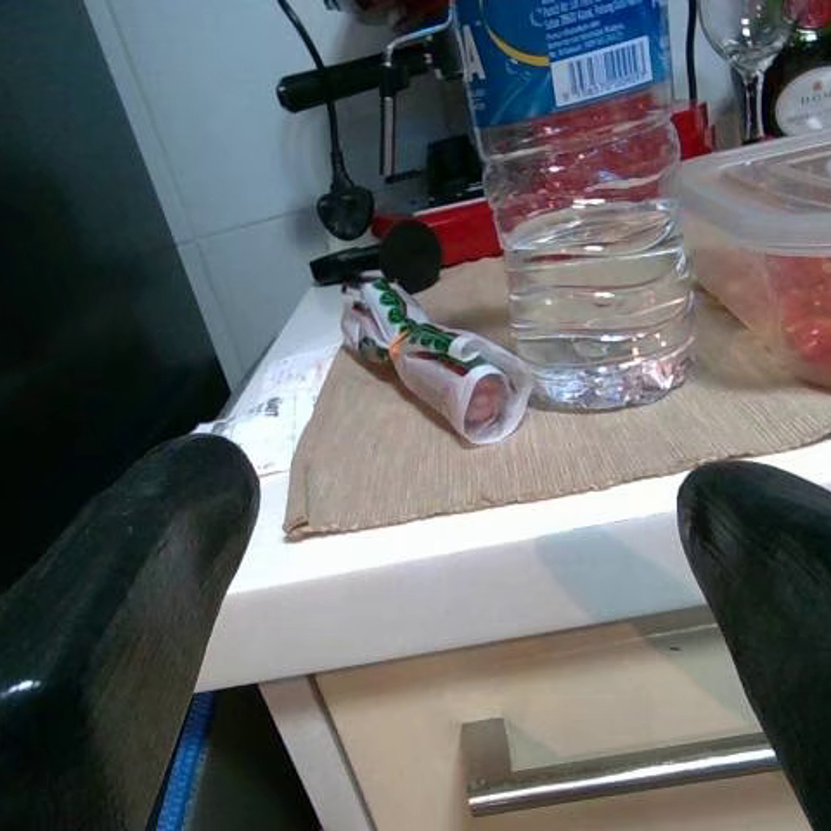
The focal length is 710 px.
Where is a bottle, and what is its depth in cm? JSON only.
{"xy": [566, 77], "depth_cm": 18.9}
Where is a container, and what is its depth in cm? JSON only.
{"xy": [824, 234], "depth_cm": 18.1}
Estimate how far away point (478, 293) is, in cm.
43.0
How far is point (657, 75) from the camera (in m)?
0.20
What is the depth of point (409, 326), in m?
0.31
